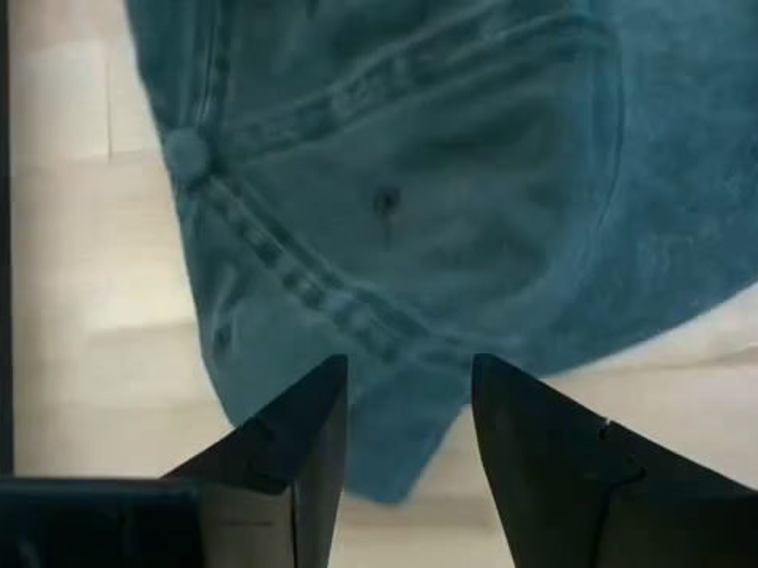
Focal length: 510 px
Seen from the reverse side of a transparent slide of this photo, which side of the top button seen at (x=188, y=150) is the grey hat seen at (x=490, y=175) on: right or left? left
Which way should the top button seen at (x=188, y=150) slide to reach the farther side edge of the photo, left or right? right
